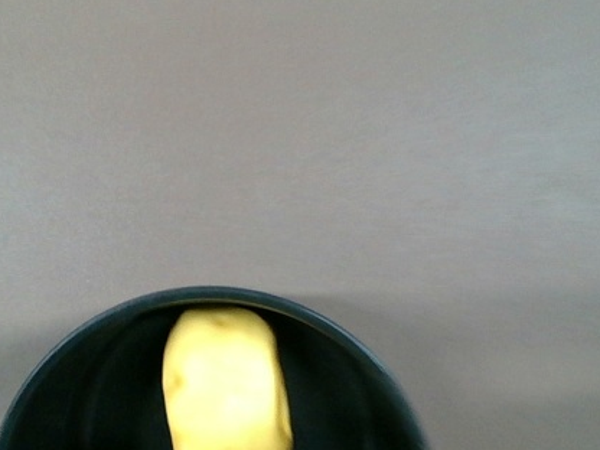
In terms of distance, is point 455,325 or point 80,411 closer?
point 80,411

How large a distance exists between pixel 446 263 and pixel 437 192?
3.8 cm

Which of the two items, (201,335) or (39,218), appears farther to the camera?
(39,218)

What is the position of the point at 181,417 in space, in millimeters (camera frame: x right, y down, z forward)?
(-51, 82, 231)

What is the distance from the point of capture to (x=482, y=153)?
304 mm

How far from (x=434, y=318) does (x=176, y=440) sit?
0.15 m

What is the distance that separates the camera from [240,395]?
233mm

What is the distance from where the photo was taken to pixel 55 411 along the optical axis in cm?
25.1

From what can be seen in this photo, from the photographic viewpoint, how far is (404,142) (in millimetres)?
302

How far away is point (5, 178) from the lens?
29.1cm

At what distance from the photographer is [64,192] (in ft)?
0.96

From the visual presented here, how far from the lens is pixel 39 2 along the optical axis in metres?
0.30

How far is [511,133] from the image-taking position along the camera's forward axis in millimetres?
305

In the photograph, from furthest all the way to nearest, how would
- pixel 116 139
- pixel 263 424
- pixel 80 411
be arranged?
1. pixel 116 139
2. pixel 80 411
3. pixel 263 424

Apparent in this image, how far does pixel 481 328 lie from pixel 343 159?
0.12 meters

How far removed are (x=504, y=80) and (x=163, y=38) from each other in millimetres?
181

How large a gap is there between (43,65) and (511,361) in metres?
0.29

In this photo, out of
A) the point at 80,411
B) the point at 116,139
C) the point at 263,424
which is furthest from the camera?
the point at 116,139

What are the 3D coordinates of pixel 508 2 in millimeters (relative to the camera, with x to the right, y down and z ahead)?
(109, -117, 310)

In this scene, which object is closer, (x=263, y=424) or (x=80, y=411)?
(x=263, y=424)

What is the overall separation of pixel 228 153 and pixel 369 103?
79mm

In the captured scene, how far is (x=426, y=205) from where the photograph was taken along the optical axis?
30.0cm

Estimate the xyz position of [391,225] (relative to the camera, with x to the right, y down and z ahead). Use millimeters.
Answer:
(48, 1, 299)
